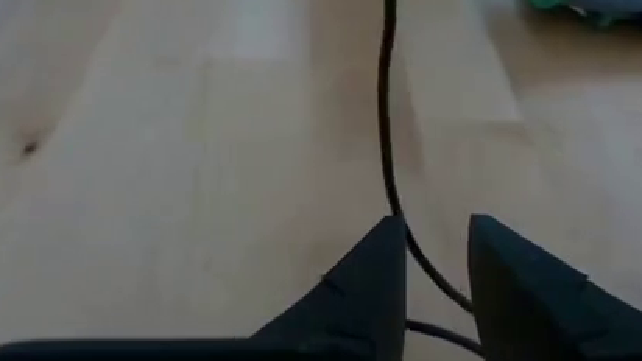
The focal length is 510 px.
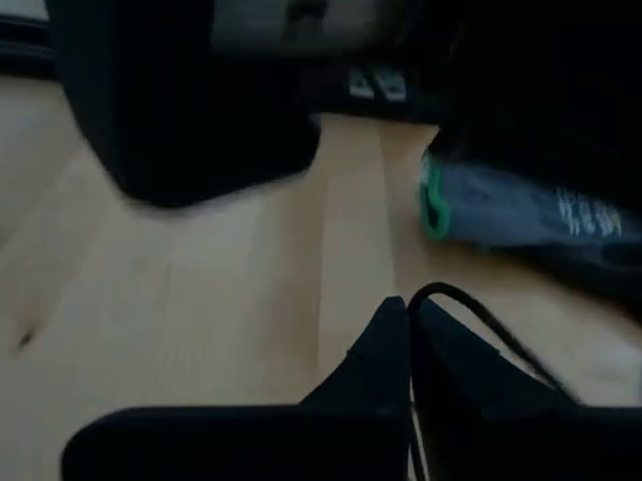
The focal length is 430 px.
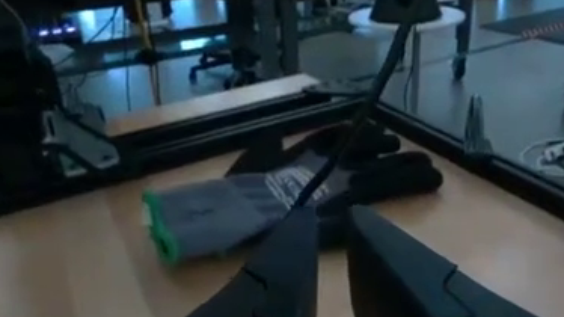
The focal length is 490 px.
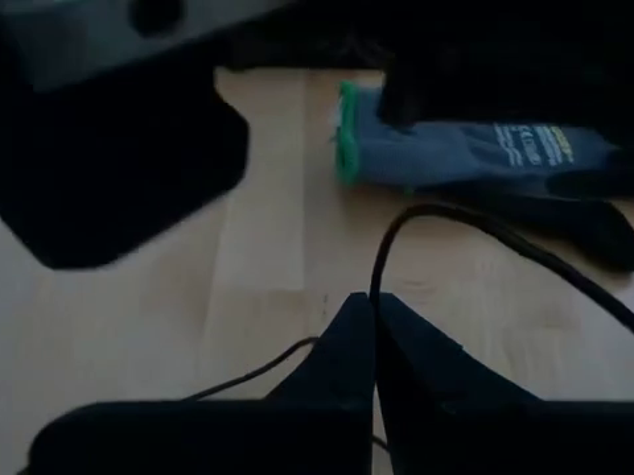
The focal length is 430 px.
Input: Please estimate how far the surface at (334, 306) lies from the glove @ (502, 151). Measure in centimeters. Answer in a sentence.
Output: The surface at (334, 306) and the glove @ (502, 151) are 13.6 centimetres apart.
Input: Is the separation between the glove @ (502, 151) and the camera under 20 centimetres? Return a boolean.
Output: false
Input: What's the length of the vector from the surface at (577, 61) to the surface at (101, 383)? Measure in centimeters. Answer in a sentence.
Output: The surface at (101, 383) lies at a distance from the surface at (577, 61) of about 18.6 centimetres.
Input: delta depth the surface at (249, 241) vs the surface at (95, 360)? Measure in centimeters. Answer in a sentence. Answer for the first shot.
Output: The extra depth of the surface at (249, 241) over the surface at (95, 360) is 12.2 centimetres.
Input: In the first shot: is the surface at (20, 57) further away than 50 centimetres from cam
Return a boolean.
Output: false
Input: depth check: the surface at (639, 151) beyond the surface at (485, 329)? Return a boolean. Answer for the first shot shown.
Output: true
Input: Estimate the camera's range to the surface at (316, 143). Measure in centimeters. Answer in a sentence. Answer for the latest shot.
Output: The surface at (316, 143) has a depth from the camera of 28.3 centimetres.
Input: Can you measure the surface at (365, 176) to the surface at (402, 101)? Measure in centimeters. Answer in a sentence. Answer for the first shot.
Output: In the real scene, the surface at (365, 176) and the surface at (402, 101) are separated by 4.3 centimetres, point to point.
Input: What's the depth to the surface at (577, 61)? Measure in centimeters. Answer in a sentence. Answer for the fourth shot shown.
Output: The surface at (577, 61) is at a depth of 7.4 centimetres.
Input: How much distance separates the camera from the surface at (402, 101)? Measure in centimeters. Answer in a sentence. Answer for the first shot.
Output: Measured from the camera, the surface at (402, 101) is 20.0 centimetres away.
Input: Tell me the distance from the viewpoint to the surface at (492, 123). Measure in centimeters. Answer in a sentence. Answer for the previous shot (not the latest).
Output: The surface at (492, 123) sits 236.7 centimetres from the camera.
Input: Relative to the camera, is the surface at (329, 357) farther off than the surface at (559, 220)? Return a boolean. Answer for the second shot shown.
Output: false
